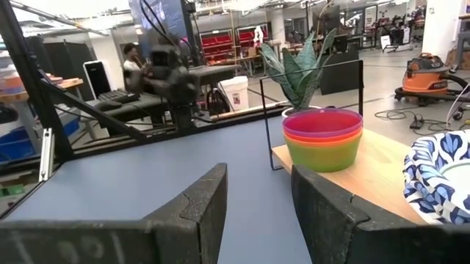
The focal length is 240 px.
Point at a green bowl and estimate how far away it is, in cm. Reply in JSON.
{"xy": [327, 158], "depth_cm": 34.3}
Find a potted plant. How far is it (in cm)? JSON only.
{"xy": [299, 83], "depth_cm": 51.2}
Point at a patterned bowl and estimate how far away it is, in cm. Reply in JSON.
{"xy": [436, 171], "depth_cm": 22.2}
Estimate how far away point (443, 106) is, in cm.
276.2
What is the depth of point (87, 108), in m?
0.70
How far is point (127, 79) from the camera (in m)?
0.52
